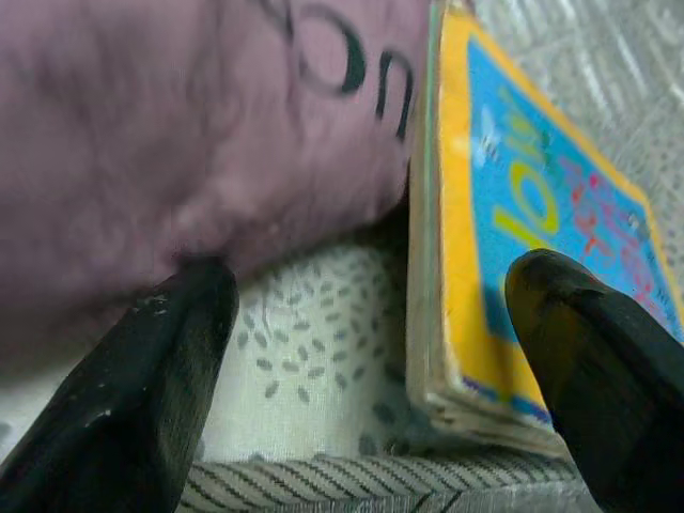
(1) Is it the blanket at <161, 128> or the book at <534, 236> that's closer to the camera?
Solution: The blanket.
